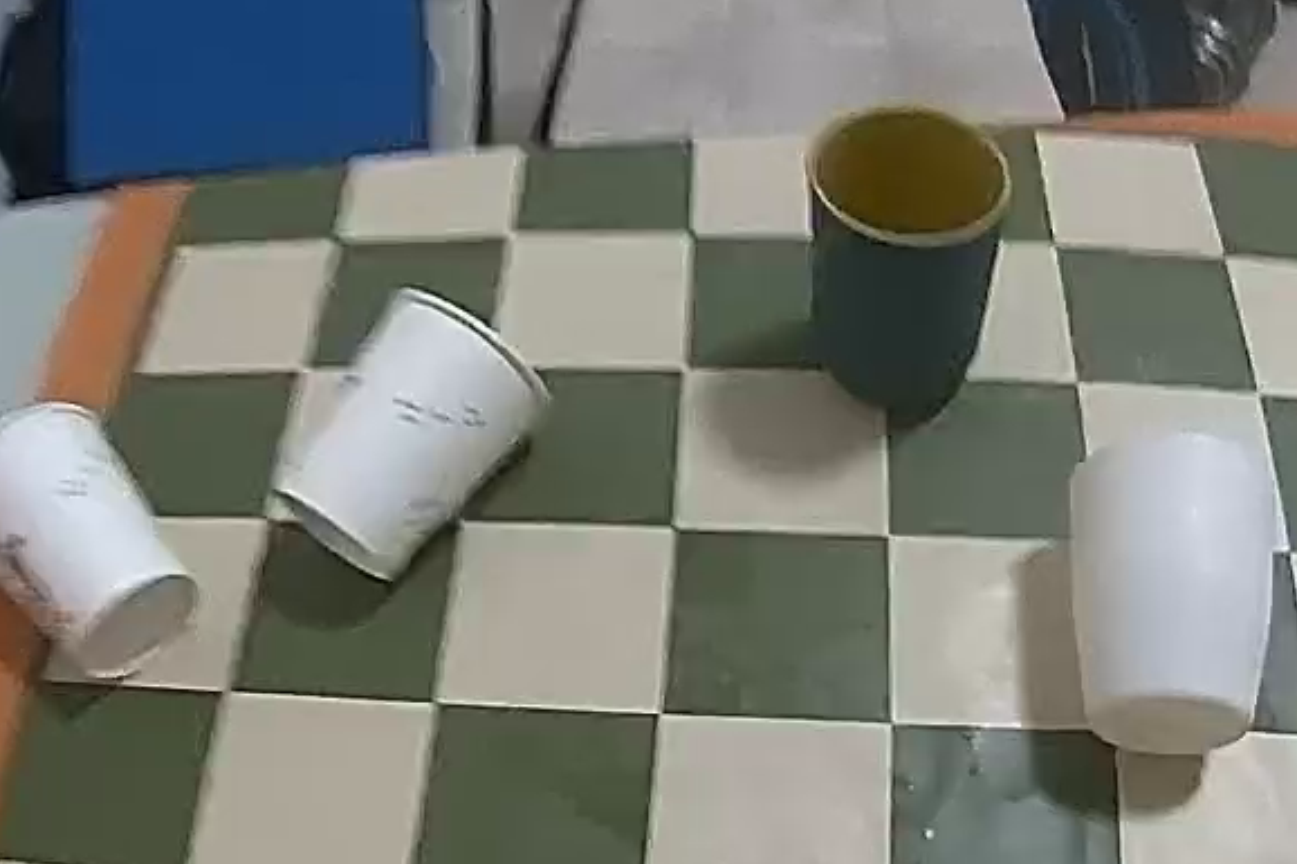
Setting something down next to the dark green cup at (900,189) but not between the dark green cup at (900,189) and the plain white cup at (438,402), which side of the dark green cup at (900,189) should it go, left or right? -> right
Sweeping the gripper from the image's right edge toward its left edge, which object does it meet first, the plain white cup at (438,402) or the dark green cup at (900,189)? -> the dark green cup
